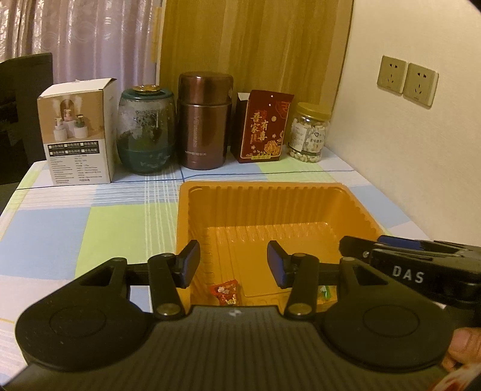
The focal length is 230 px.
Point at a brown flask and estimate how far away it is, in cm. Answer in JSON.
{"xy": [204, 102], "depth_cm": 39.5}
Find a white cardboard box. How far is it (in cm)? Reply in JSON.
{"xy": [77, 113], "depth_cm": 28.7}
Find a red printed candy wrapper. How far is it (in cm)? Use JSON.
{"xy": [226, 291], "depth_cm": 22.5}
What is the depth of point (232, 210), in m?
0.326
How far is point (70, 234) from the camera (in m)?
0.264
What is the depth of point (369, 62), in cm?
44.9
